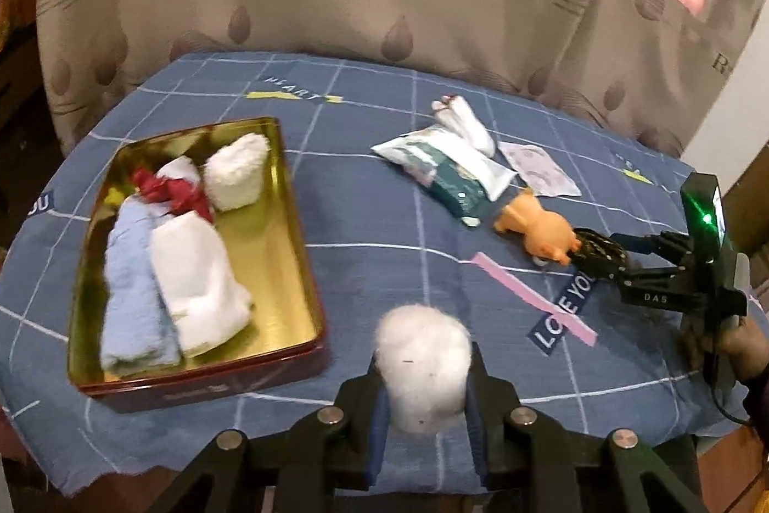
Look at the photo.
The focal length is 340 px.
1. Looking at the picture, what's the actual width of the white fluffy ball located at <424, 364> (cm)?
Best guess: 3.0cm.
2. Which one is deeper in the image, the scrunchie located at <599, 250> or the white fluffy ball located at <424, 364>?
The scrunchie is farther.
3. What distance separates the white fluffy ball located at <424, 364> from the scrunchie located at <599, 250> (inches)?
Around 11.2in.
